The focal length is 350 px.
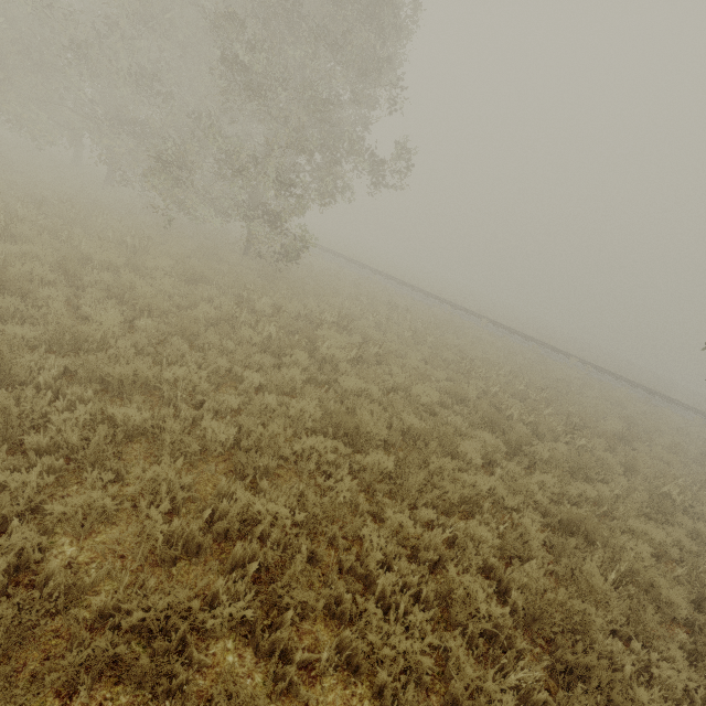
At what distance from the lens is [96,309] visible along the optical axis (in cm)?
666

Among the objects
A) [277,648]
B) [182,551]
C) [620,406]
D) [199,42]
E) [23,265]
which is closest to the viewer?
[277,648]

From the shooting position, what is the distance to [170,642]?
9.49 feet

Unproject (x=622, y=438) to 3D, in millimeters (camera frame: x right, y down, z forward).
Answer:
(9569, 3033, 12523)

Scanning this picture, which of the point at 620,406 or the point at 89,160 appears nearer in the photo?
the point at 620,406

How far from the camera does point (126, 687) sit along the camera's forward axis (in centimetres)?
259

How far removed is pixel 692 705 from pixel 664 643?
1.85 ft

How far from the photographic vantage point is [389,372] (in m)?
9.84

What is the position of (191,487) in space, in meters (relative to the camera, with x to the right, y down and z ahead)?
(-1.93, 1.60, 4.22)

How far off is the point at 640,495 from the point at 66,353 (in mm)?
12157

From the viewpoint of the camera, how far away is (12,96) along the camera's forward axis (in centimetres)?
1255

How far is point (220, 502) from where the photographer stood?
397cm

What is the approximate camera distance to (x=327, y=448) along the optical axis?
5.25 m

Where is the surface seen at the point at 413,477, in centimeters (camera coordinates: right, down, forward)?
(89, 184, 523)

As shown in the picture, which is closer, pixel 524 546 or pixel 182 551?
pixel 182 551

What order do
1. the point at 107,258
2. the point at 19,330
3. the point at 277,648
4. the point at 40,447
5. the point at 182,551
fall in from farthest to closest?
1. the point at 107,258
2. the point at 19,330
3. the point at 40,447
4. the point at 182,551
5. the point at 277,648

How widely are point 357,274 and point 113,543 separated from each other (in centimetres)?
2290

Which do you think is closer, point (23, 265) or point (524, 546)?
point (524, 546)

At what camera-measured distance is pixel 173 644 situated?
2748mm

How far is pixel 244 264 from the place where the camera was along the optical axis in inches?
564

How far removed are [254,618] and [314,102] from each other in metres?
13.0
